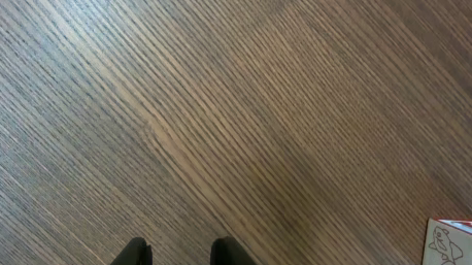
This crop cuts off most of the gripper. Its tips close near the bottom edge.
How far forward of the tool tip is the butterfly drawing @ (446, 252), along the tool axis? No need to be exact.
~2 inches
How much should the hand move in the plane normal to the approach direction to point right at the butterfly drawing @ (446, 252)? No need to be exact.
right by 5 inches; down by 2 inches
